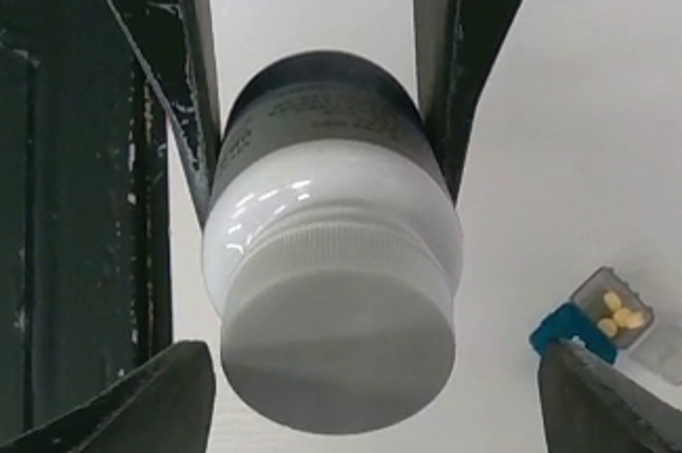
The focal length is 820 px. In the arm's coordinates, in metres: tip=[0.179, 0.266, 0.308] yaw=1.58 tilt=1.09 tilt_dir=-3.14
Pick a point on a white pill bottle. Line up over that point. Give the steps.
White pill bottle: at (332, 229)
Going straight down, the gripper lands at: (374, 357)
Offset right in the image ≈ -0.007 m
Offset up in the image ≈ 0.018 m
Image right, in the arm's axes = (cos(yaw), sin(yaw)) = (cos(1.58), sin(1.58)) = (-0.009, 1.000)
Image up, in the arm's axes = (-sin(yaw), cos(yaw)) = (-1.000, -0.009)
Move = offset right · image right + offset up · image up = -0.007 · (-0.009, 1.000) + 0.018 · (-1.000, -0.009) = (-0.018, -0.007) m
New position = tip + move = (0.179, 0.266) + (-0.018, -0.007) = (0.161, 0.259) m
Distance to move = √((-0.018)² + (-0.007)²) = 0.019 m
Lined up before moving (within 0.02 m)? 0.019 < 0.02, so yes
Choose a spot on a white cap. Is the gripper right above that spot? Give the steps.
White cap: at (336, 311)
Going straight down, the gripper lands at: (374, 357)
Offset right in the image ≈ -0.006 m
Offset up in the image ≈ 0.005 m
Image right, in the arm's axes = (cos(yaw), sin(yaw)) = (cos(1.58), sin(1.58)) = (-0.009, 1.000)
Image up, in the arm's axes = (-sin(yaw), cos(yaw)) = (-1.000, -0.009)
Move = offset right · image right + offset up · image up = -0.006 · (-0.009, 1.000) + 0.005 · (-1.000, -0.009) = (-0.005, -0.006) m
New position = tip + move = (0.179, 0.266) + (-0.005, -0.006) = (0.174, 0.260) m
Distance to move = √((-0.005)² + (-0.006)²) = 0.008 m
Lined up (within 0.02 m)? 0.008 < 0.02, so yes
